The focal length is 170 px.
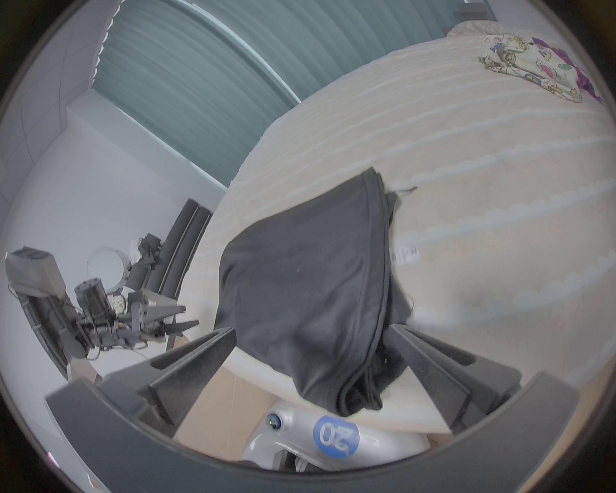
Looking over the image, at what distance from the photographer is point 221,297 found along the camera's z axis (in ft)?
0.90

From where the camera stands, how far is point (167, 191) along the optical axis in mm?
1609

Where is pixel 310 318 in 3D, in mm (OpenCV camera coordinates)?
(3, 68, 150)

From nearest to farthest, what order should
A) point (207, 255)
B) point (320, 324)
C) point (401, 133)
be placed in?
point (320, 324) < point (401, 133) < point (207, 255)

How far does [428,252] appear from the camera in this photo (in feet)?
0.42

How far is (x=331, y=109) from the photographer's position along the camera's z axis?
0.46 meters

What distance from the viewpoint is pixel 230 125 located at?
140.8 cm

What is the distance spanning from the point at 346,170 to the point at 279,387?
31.3cm

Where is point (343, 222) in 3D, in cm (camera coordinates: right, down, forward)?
(3.9, -2.6, 17.5)

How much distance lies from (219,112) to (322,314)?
202.2 cm

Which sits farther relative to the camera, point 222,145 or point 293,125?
point 222,145

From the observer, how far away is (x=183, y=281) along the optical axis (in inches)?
21.14

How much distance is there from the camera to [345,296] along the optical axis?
0.14 m

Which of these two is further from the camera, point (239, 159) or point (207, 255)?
point (239, 159)

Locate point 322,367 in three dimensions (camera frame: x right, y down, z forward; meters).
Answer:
(0.012, 0.098, 0.116)

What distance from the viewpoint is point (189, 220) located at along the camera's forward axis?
1753mm

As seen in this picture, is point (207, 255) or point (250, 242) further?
point (207, 255)

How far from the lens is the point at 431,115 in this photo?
189 millimetres

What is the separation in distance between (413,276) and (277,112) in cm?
178.6

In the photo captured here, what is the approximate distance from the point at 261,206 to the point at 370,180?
0.28 m

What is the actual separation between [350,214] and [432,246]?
0.285ft

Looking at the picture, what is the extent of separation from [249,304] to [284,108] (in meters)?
1.72

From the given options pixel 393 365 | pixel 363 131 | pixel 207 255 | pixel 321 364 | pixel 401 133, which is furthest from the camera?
pixel 207 255
